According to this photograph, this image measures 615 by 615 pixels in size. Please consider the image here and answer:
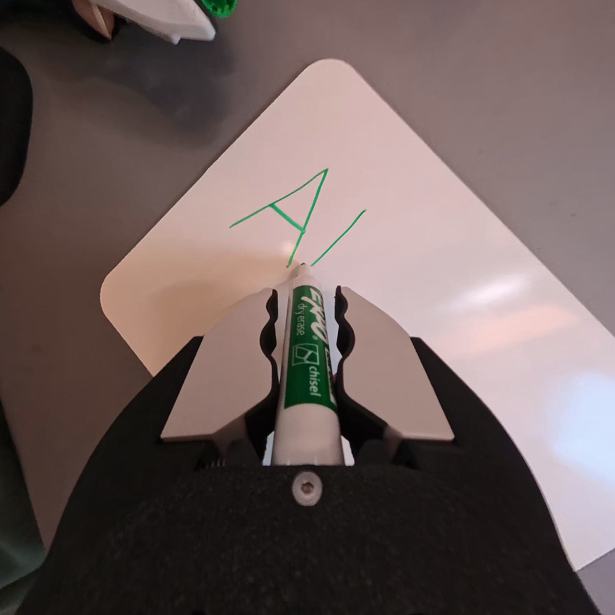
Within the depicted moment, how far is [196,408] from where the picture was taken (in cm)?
6.9

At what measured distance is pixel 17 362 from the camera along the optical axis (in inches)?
7.84

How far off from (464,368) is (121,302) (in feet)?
0.759

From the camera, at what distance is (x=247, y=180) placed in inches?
6.69

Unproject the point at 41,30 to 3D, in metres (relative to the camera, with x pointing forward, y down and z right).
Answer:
(0.191, -0.204, -0.197)

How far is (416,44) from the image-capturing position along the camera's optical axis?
154 millimetres

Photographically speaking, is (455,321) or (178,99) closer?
(455,321)

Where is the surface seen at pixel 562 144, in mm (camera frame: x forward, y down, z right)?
(144, -91, 142)

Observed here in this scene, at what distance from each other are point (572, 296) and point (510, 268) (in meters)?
0.036

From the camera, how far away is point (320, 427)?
6.4cm

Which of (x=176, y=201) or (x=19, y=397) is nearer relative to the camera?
(x=176, y=201)

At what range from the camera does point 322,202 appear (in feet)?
0.536

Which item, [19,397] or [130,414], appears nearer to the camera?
[130,414]

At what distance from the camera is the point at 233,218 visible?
0.172 m

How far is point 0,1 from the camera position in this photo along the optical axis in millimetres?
184

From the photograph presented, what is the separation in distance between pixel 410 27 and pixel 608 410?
248 mm

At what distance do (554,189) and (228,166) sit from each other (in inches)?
7.67
